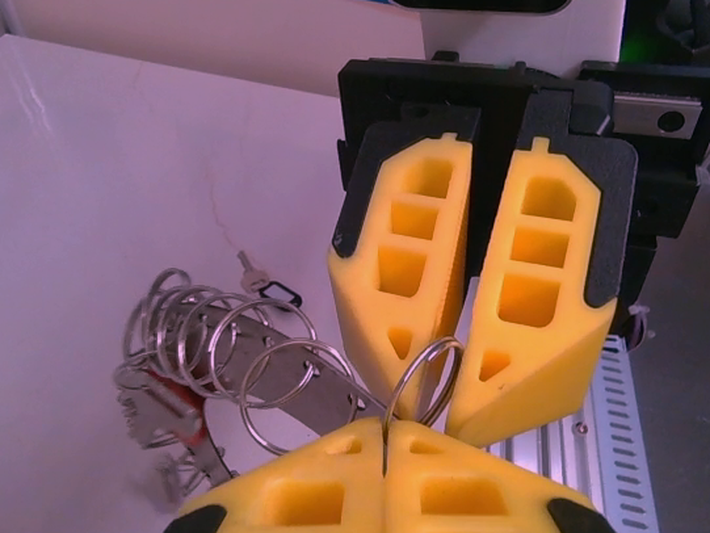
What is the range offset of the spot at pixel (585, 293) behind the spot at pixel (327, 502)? 2.0 centimeters
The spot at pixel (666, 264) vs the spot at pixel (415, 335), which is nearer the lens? The spot at pixel (415, 335)
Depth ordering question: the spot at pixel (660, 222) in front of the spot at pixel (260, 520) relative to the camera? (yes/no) No
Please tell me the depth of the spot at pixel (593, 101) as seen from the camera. 11.6 centimeters
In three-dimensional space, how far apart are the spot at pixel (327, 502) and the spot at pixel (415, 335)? 3.6 centimeters
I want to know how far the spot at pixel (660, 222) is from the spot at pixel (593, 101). 4.4 centimeters
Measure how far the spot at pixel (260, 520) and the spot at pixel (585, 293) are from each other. 6.7 centimeters
